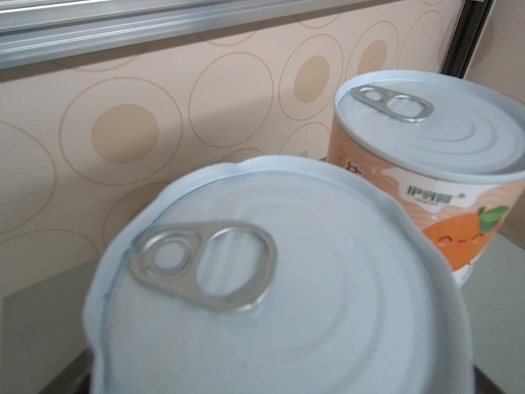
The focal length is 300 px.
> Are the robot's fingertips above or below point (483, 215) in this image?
below
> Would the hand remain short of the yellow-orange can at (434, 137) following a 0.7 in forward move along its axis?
yes
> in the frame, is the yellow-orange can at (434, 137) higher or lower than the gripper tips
higher
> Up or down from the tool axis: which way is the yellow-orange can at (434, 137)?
up
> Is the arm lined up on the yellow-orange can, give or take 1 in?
no
